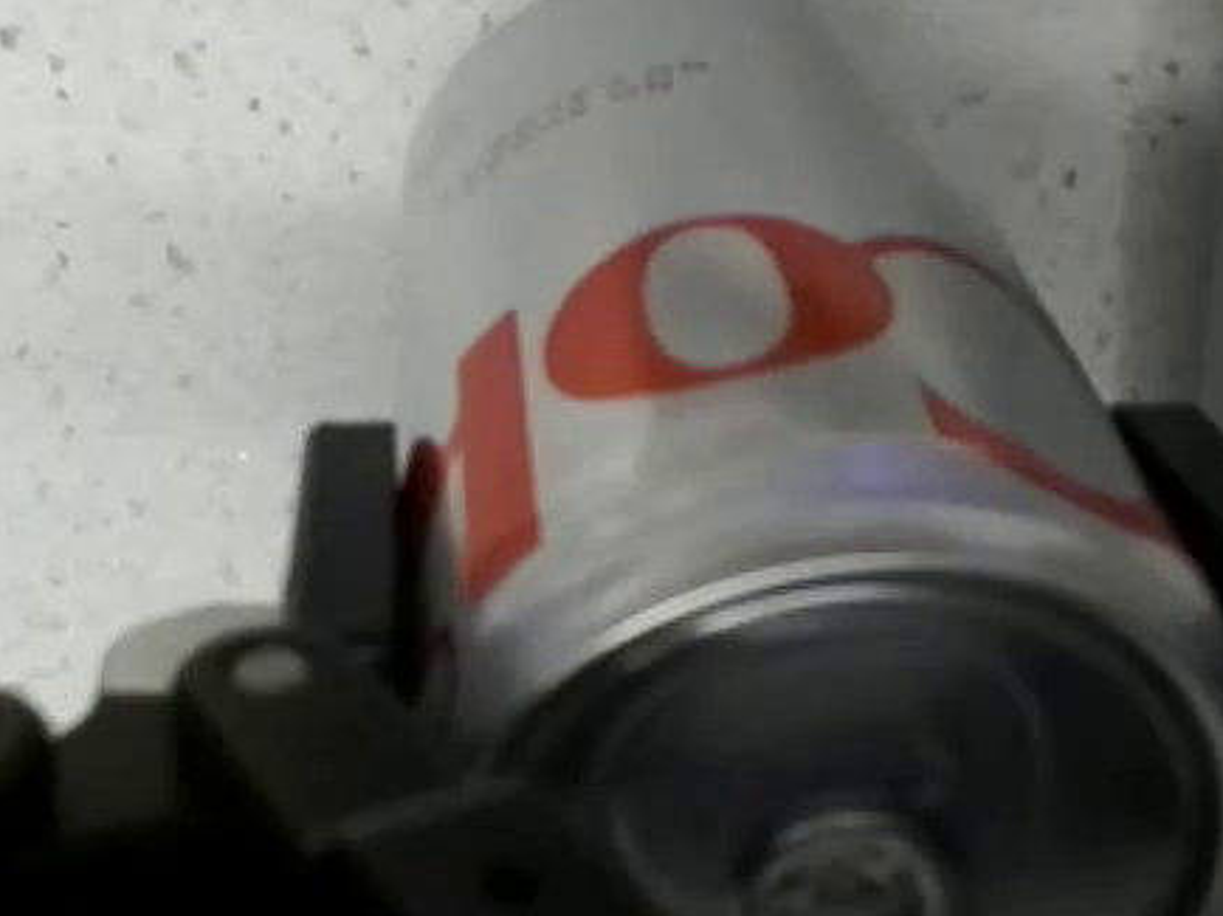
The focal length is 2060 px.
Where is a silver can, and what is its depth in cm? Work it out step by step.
Pixel: (765, 443)
Endpoints: (426, 509), (1123, 449)
Span in pixels = √((1123 - 426)² + (509 - 449)²) = 700 px
Physical span ≈ 4.9 cm
Depth = focal length · physical span / span in pixels = 2060 · 4.9 / 700 = 14.4 cm
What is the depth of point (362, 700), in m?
0.12
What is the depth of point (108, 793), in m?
0.12
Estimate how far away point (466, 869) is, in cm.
9.5
